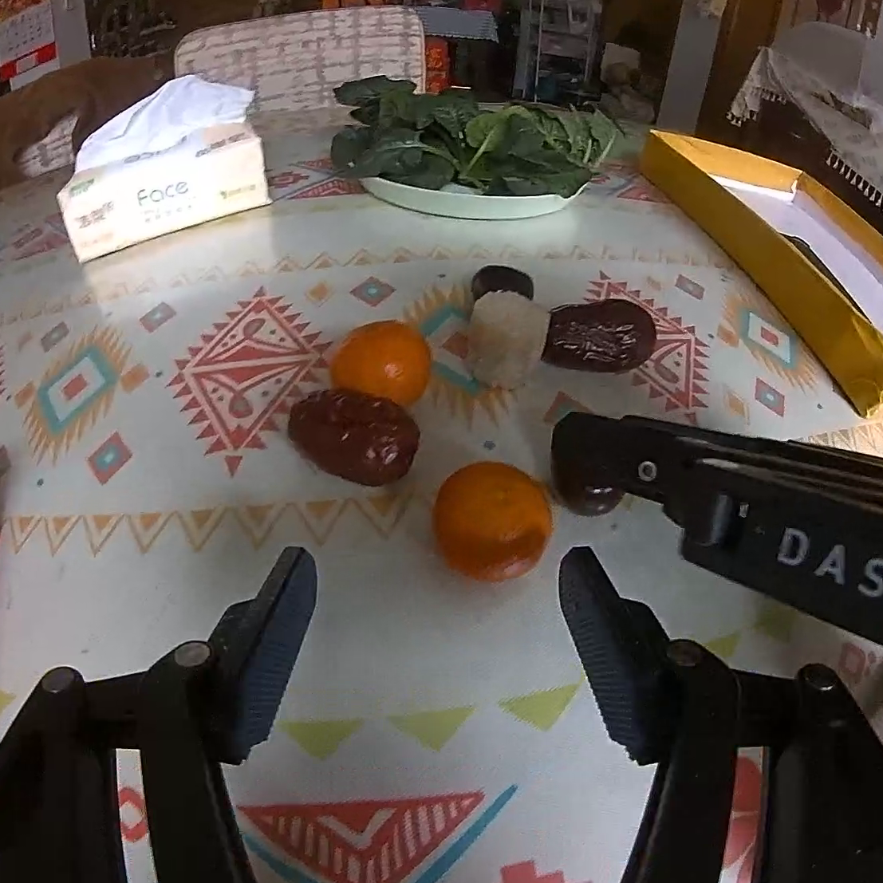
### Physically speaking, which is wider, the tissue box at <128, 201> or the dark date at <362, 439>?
the tissue box

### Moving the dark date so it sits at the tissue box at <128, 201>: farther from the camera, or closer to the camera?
farther

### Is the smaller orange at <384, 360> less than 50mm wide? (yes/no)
yes

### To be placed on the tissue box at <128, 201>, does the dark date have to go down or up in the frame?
up

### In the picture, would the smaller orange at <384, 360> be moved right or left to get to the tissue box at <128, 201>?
left

